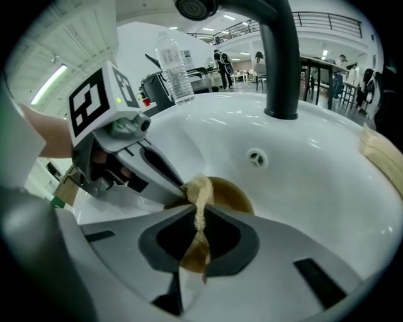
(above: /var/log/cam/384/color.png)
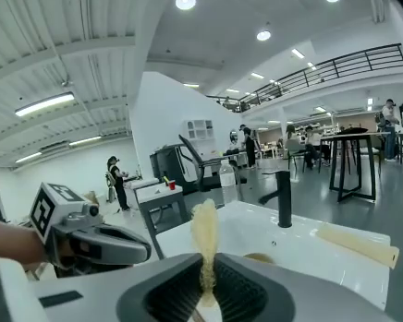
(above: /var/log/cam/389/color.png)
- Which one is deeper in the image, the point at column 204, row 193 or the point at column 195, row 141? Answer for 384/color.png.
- The point at column 195, row 141
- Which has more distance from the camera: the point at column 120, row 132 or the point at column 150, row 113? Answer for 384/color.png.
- The point at column 150, row 113
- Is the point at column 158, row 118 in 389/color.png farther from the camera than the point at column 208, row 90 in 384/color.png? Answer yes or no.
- Yes
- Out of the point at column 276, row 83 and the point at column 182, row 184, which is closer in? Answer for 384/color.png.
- The point at column 276, row 83
